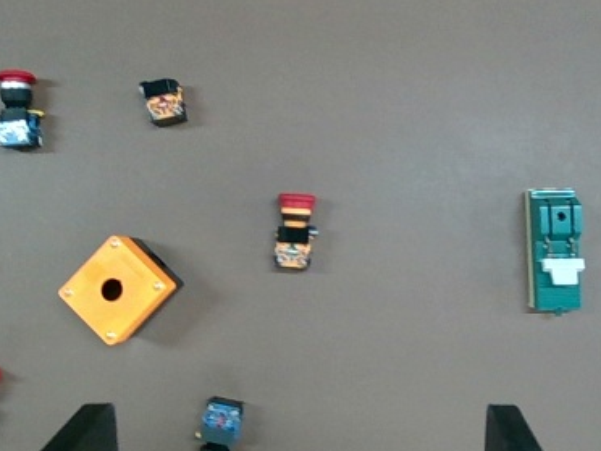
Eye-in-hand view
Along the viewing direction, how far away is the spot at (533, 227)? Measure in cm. 60.2 centimetres
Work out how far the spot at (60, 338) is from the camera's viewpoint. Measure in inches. 26.6 inches
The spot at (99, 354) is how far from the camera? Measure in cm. 67.0 centimetres
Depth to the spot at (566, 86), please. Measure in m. 0.633 metres
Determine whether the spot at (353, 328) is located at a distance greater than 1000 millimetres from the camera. no
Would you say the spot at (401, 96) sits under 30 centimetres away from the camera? no
